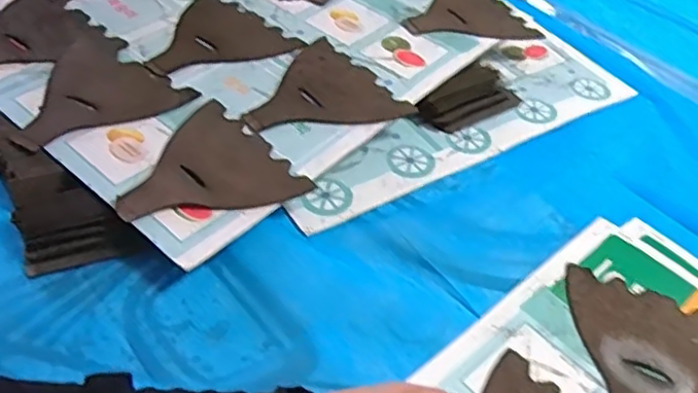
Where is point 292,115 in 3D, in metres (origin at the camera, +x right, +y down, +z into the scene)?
(-0.046, -0.067, 0.538)

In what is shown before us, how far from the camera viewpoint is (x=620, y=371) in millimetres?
422

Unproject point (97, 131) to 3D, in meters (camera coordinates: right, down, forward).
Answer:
(-0.191, -0.050, 0.496)

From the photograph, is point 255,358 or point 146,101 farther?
point 146,101

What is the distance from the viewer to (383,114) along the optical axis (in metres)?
0.554

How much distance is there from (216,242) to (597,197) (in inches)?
12.10

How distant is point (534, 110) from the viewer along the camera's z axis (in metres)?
0.608

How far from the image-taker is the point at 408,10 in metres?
0.657

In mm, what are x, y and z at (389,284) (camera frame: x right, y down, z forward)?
(29, 62, 458)

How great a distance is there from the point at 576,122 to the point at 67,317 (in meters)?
0.450

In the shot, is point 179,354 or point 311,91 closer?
point 179,354

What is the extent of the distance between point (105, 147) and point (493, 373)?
0.318 meters

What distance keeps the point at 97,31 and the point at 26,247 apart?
0.229 metres

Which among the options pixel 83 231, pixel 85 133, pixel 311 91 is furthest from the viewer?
pixel 311 91

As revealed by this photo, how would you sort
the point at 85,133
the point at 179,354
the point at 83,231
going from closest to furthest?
the point at 179,354 < the point at 83,231 < the point at 85,133

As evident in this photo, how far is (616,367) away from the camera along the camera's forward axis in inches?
16.67

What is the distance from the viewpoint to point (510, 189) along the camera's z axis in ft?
1.747

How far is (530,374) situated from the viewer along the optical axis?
0.418m

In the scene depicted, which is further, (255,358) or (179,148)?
(179,148)

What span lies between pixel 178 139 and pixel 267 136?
6.8 centimetres

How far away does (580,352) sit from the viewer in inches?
17.06

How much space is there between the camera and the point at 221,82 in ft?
1.817

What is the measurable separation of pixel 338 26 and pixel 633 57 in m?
0.318
